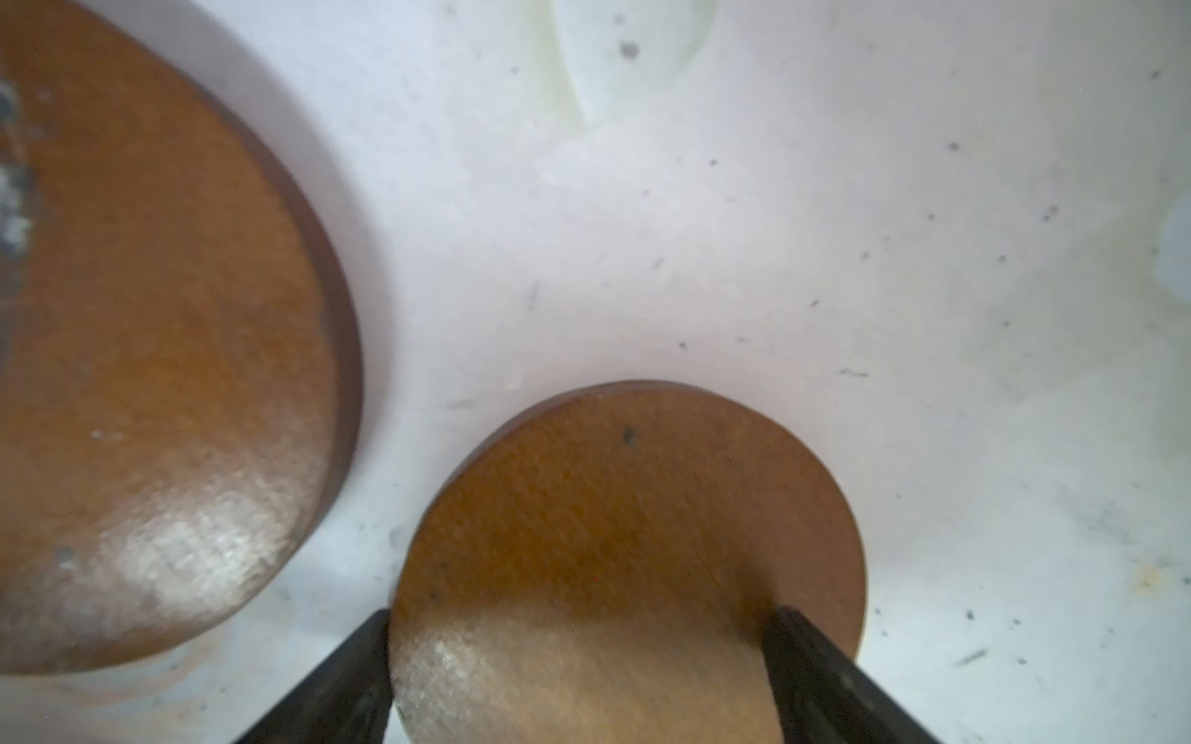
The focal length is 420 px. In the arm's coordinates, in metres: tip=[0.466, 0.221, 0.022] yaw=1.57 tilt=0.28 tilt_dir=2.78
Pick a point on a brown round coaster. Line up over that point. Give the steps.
Brown round coaster: pixel (614, 546)
Spot straight below the gripper: (578, 632)
Error right in the image ~ 0.007 m
Error up in the image ~ 0.023 m
Image right, in the arm's axes = (cos(yaw), sin(yaw)) = (cos(1.57), sin(1.57)) = (0.001, 1.000)
Image up, in the arm's axes = (-sin(yaw), cos(yaw)) = (-1.000, 0.001)
Move = error right * image right + error up * image up = 0.007 * (0.001, 1.000) + 0.023 * (-1.000, 0.001) = (-0.023, 0.007) m
Goal = tip + move = (0.466, 0.221) + (-0.023, 0.007) = (0.443, 0.228) m
Length of the move = sqrt((-0.023)**2 + 0.007**2) = 0.024 m
Lined up before the move (within 0.02 m)? 0.024 >= 0.02, so no
